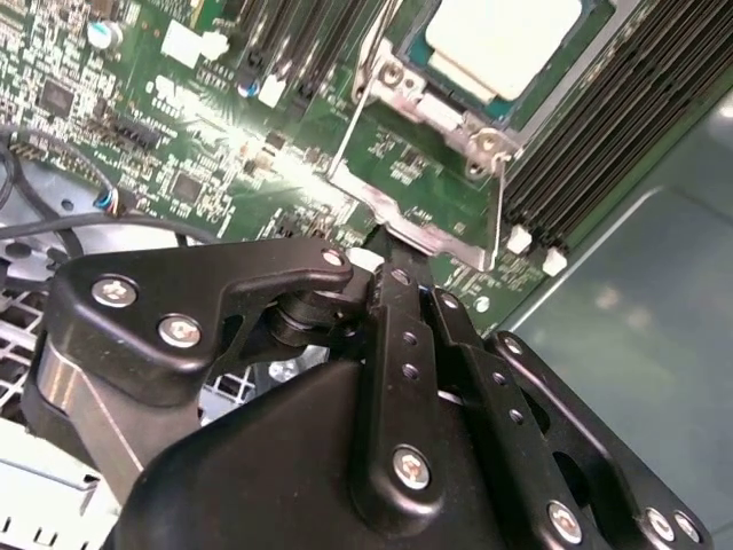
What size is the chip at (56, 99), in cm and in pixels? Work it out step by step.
Real size ≈ 1.2 cm
Edges: (50, 113), (63, 87)
Apparent size = √((63 − 50)² + (113 − 87)²) = 29 px
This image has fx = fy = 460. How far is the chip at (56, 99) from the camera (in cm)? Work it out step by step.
Distance = focal length × real size ÷ apparent size = 460 × 1.2 ÷ 29 = 19.0 cm
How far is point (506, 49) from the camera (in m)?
0.160
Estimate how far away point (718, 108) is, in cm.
17.5
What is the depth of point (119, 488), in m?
0.063
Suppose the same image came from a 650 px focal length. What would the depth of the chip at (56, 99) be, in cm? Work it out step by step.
Distance = focal length × real size ÷ apparent size = 650 × 1.2 ÷ 29 = 26.9 cm
